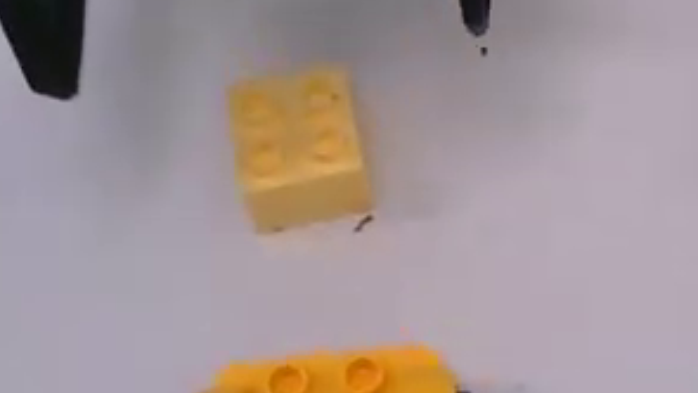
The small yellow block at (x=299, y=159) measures 3 cm across.
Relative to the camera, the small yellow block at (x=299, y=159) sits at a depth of 23 cm.
